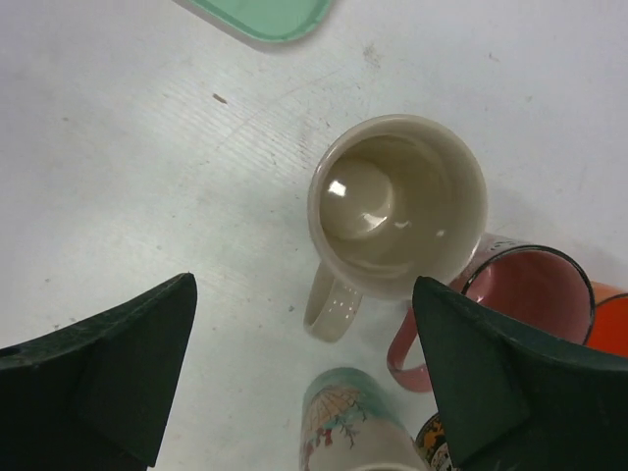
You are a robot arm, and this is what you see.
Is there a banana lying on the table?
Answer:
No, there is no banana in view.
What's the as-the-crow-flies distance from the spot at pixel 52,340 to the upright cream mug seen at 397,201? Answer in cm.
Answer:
About 26.9 cm, straight-line.
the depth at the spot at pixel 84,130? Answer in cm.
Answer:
30.7 cm or so.
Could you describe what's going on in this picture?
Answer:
Two black gripper fingers reach over a white surface where several cups and mugs are grouped toward the right and bottom. A plain cream mug stands near the middle, next to a reddish mug with a dark rim. Part of a green item shows at the top edge.
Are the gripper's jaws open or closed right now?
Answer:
The gripper is open, with its two black fingers spread apart.
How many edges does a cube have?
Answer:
Twelve edges
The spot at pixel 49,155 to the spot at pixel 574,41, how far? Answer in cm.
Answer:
Looks like 44.6 cm.
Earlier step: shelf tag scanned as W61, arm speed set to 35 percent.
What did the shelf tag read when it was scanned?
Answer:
W61
